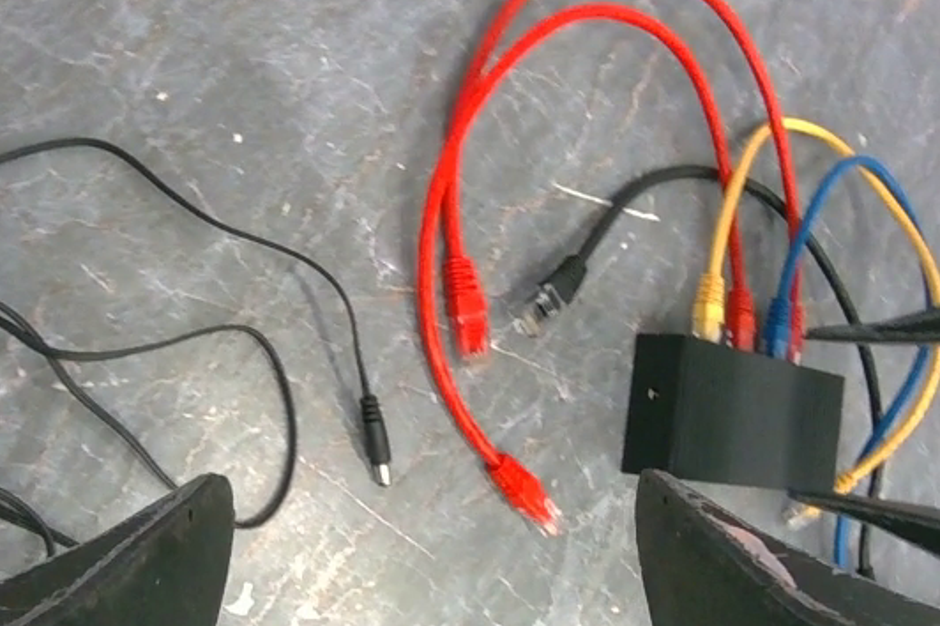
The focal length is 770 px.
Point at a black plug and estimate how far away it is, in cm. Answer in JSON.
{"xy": [560, 285], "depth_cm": 31.0}
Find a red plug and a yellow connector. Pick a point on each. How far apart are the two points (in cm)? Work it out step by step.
Red plug: pixel (462, 280), depth ≈ 29.3 cm
Yellow connector: pixel (711, 282), depth ≈ 36.4 cm
Difference across the image ≈ 12.1 cm
Depth difference = 36.4 - 29.3 = 7.1 cm
Total distance = √(difference across the image² + depth difference²) = √(12.1² + 7.1²) = 14.0 cm
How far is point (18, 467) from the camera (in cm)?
21.9
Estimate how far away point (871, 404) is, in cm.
47.3
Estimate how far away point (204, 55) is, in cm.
24.4
